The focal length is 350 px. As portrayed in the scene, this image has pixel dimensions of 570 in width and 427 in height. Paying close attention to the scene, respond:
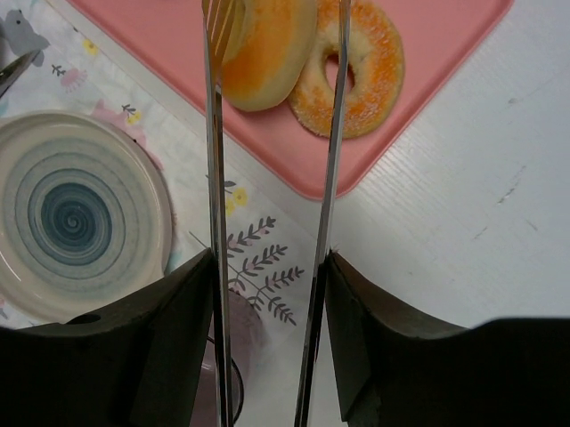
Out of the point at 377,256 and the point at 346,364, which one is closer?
the point at 346,364

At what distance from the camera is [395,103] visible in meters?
0.261

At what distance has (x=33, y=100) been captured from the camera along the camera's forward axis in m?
0.295

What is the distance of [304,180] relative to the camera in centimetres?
27.8

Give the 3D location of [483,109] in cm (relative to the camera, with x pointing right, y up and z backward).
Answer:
(14.8, 8.1, -25.8)

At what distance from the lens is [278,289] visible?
0.299 meters

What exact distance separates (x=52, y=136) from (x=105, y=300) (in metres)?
0.148

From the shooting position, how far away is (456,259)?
27.8cm

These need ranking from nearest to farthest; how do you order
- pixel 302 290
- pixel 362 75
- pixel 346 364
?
pixel 346 364 < pixel 362 75 < pixel 302 290

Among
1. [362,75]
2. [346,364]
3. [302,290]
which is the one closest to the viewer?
[346,364]

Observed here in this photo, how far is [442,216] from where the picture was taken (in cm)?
27.4

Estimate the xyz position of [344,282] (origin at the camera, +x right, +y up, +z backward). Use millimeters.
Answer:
(18, -19, -106)

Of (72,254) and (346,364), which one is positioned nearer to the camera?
(346,364)

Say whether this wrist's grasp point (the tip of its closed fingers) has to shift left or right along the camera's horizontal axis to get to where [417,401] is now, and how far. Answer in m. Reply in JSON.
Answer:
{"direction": "right", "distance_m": 0.027}

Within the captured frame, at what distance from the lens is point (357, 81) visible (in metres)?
0.230

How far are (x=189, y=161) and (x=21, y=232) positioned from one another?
6.71 inches

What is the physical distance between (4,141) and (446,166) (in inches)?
14.39

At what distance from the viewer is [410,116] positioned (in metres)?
0.260

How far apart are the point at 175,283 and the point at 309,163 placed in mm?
191

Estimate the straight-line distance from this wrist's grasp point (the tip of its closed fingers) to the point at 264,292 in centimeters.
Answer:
15.9

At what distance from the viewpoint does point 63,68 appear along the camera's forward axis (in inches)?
11.36

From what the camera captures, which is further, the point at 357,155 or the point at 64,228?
the point at 64,228

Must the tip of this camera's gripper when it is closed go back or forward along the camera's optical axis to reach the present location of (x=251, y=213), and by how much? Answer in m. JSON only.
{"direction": "forward", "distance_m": 0.141}

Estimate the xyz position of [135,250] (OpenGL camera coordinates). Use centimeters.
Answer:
(-12.9, -2.7, -30.0)

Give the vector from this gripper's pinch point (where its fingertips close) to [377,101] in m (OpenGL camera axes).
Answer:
(0.067, 0.094, -0.081)

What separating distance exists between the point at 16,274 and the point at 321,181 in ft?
0.954

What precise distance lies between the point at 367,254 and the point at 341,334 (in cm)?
18.7
